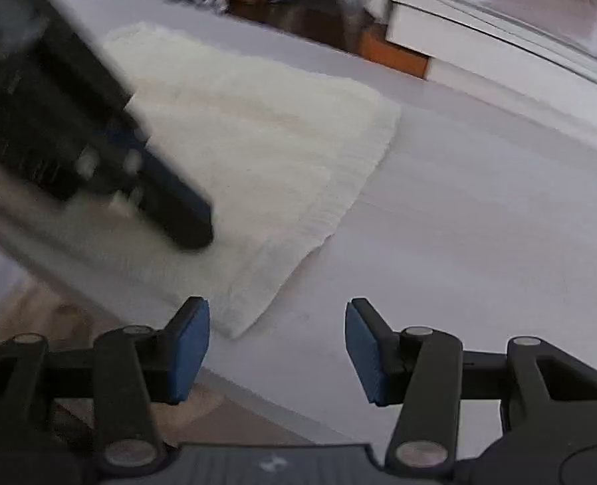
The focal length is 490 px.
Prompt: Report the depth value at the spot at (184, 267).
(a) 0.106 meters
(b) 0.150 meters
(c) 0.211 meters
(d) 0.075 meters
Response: (c)

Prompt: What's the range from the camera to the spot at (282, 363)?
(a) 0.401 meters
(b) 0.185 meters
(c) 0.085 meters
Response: (b)

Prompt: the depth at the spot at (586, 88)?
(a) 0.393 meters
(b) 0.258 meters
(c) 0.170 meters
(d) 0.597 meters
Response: (a)

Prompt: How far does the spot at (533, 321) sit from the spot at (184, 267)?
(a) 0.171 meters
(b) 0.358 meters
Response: (a)

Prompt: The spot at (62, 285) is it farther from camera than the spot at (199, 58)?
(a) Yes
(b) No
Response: (b)

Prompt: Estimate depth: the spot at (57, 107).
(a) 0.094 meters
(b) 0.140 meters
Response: (b)

